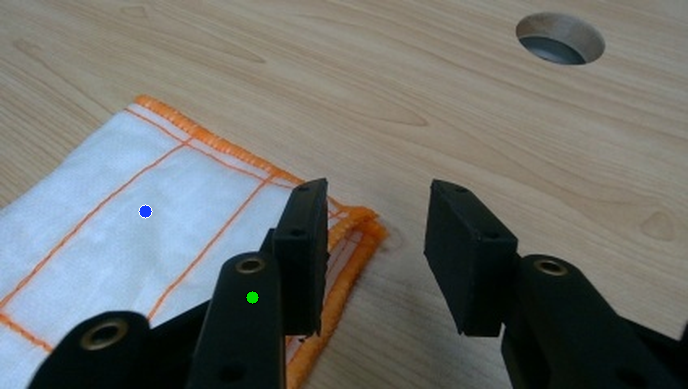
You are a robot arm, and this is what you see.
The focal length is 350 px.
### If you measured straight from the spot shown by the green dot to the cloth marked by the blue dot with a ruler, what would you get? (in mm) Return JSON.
{"answer_mm": 95}

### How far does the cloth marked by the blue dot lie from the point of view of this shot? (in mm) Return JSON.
{"answer_mm": 135}

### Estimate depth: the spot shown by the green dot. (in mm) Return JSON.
{"answer_mm": 62}

